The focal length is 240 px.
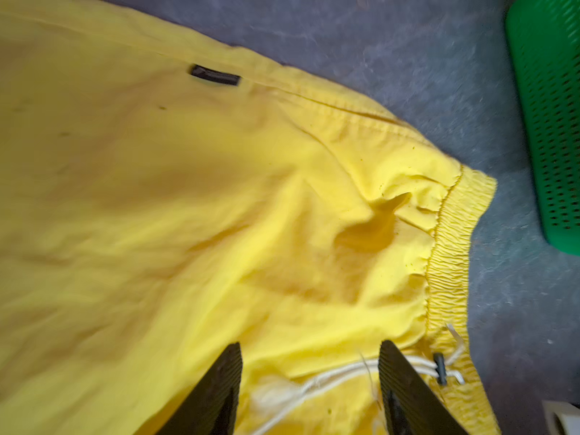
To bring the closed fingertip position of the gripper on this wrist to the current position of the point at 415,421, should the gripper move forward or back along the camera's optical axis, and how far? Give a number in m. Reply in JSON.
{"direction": "back", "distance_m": 0.033}

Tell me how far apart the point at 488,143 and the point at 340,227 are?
0.754 feet

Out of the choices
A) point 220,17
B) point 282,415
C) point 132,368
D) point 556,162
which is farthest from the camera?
point 556,162

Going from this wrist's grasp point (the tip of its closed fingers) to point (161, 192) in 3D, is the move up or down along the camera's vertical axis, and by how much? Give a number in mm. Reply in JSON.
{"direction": "up", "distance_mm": 67}

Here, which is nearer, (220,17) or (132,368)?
(132,368)

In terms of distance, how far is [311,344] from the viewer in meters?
0.19

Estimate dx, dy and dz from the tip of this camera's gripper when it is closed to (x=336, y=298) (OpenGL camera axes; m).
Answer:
(0.030, -0.009, -0.095)

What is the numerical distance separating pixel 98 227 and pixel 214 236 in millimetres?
75

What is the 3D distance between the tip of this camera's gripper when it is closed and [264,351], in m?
0.10

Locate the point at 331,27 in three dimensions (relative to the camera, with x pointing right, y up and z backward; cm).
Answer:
(4.3, 17.9, -24.3)

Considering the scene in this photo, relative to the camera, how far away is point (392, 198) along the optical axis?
222 millimetres

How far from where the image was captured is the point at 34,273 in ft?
0.56

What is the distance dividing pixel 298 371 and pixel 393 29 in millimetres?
331

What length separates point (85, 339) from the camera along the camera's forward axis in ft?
0.55

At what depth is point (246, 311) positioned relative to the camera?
184mm

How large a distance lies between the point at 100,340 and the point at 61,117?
149 millimetres

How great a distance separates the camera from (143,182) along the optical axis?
18.8 cm

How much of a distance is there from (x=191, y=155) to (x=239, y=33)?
4.59 inches

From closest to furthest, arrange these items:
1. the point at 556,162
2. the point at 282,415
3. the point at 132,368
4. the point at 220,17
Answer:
the point at 132,368
the point at 282,415
the point at 220,17
the point at 556,162

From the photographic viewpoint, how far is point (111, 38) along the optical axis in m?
0.20

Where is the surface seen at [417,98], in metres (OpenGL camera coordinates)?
(0.142, 0.123, -0.259)

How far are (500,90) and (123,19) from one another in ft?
1.33

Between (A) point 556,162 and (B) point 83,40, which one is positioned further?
(A) point 556,162

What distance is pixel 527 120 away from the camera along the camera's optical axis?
277mm

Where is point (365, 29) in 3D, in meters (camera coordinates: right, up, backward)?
(0.081, 0.186, -0.251)

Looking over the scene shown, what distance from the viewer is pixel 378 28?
255mm

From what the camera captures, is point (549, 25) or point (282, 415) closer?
point (282, 415)
